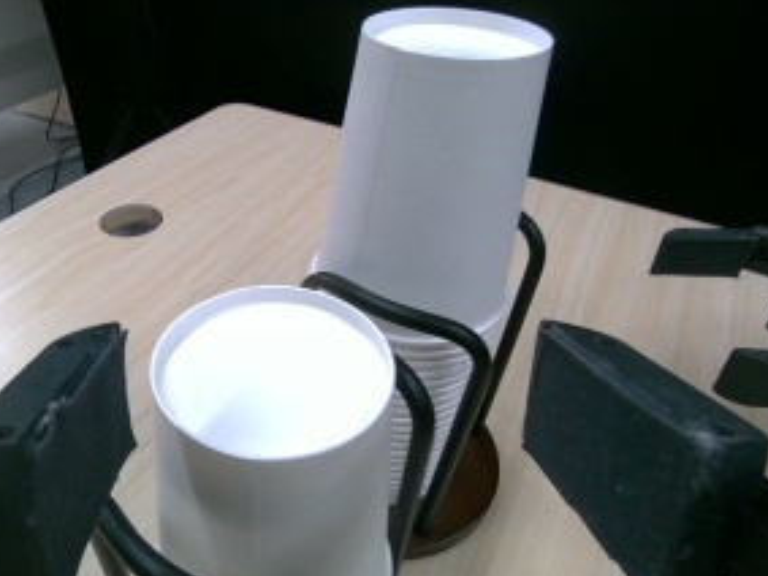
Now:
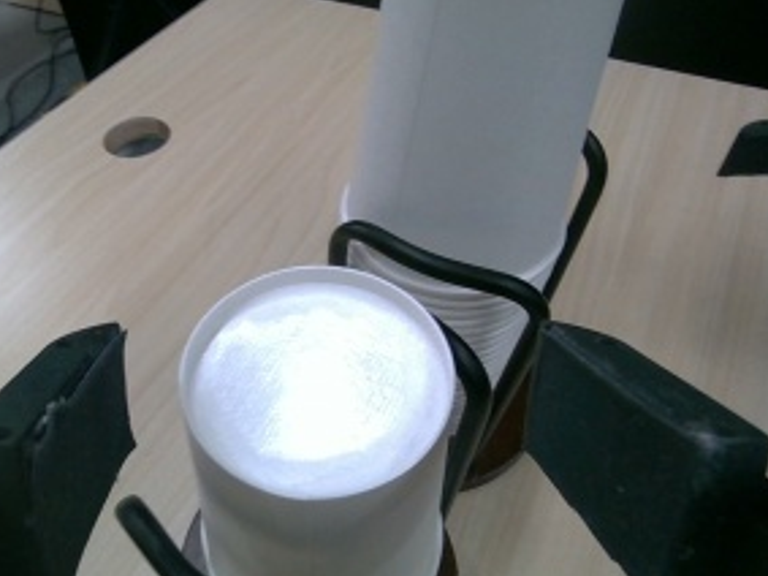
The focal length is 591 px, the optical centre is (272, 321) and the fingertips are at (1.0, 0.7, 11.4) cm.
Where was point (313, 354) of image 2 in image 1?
[274, 352]
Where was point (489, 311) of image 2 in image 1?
[442, 363]
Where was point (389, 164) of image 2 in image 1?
[352, 223]
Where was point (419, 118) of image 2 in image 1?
[377, 181]
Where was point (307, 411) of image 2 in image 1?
[265, 396]
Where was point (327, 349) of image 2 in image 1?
[287, 349]
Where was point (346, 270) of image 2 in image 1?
[305, 291]
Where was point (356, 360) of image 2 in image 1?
[313, 359]
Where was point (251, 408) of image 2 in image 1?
[214, 390]
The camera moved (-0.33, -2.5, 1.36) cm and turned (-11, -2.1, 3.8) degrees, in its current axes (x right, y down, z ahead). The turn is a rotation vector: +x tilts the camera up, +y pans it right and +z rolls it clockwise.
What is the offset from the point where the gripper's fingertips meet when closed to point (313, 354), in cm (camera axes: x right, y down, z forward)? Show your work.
Same point in image 1: (274, 352)
Lens distortion: small
Corrected for the turn = (274, 352) rotated by (11, 2.1, -3.8) degrees = (294, 237)
Parallax in y = 237 − 354 = -117 px
Pixels from centre = 237 − 321 = -84 px
Depth = (focal length × move down − pixels from centre × move ahead) / parallax = (591 × (-2.5) − (-84) × 1.36) / (-117) = (-1477.5 − (-114.24)) / (-117) = -1363.26 / (-117) = 11.7 cm
Right of the camera = (x − centre x) × depth / focal length = (313 − 272) × 11.7 / 591 = 0.8 cm
Down from the camera = (y − centre y) × depth / focal length = (354 − 321) × 11.7 / 591 = 0.7 cm
Offset = (right, down, depth) − fingertips = (0.8, 0.7, 11.7) − (1.0, 0.7, 11.4) = (-0.2, 0.0, 0.3) cm
Between the fingers? yes
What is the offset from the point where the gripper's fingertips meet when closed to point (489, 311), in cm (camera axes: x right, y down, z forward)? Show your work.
Same point in image 1: (442, 363)
Lens distortion: small
Corrected for the turn = (442, 363) rotated by (11, 2.1, -3.8) degrees = (466, 237)
Parallax in y = 237 − 311 = -74 px
Pixels from centre = 237 − 321 = -84 px
Depth = (focal length × move down − pixels from centre × move ahead) / parallax = (591 × (-2.5) − (-84) × 1.36) / (-74) = (-1477.5 − (-114.24)) / (-74) = -1363.26 / (-74) = 18.4 cm
Right of the camera = (x − centre x) × depth / focal length = (489 − 272) × 18.4 / 591 = 6.8 cm
Down from the camera = (y − centre y) × depth / focal length = (311 − 321) × 18.4 / 591 = -0.3 cm
Offset = (right, down, depth) − fingertips = (6.8, -0.3, 18.4) − (1.0, 0.7, 11.4) = (5.8, -1.0, 7.0) cm
Between the fingers? no
